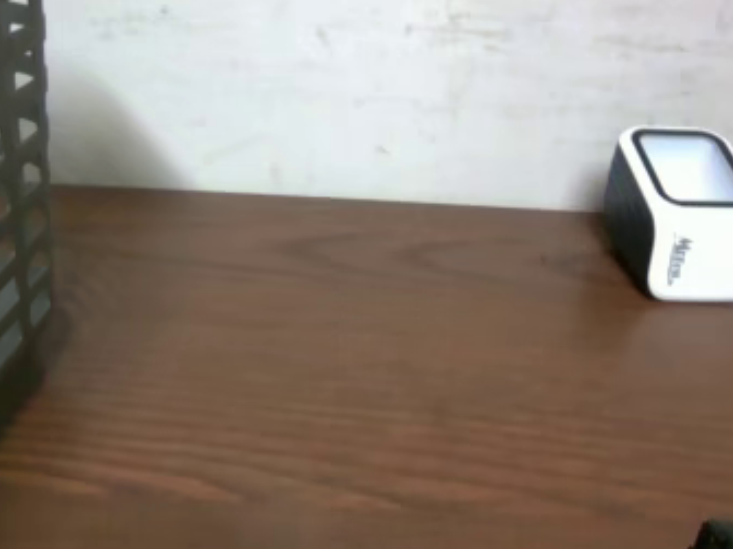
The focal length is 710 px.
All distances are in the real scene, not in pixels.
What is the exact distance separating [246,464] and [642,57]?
1.462 feet

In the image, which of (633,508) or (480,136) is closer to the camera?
(633,508)

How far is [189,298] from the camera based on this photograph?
454 mm

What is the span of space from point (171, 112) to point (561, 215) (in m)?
0.34

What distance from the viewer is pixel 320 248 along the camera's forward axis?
0.53 m

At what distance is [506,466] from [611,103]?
1.182 ft

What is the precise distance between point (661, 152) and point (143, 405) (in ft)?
1.29

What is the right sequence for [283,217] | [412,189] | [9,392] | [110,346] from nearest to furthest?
1. [9,392]
2. [110,346]
3. [283,217]
4. [412,189]

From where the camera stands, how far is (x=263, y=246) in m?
0.52

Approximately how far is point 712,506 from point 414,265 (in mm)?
250

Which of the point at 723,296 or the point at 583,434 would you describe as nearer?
the point at 583,434

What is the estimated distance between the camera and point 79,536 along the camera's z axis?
28.5cm

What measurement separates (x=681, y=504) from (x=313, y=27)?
0.41 meters

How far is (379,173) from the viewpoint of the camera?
60.9cm

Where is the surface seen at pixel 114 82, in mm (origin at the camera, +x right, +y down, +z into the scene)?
(-202, -154, 567)

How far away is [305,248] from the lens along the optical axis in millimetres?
526

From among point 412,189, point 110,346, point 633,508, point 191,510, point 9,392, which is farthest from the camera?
point 412,189

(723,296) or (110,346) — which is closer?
(110,346)

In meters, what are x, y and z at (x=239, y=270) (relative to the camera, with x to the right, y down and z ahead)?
(-0.089, -0.003, 0.490)

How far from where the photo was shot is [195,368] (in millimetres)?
390

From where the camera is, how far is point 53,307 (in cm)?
43.3

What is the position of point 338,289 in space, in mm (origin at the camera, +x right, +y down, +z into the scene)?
(-20, 11, 475)

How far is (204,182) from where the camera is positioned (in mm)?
608
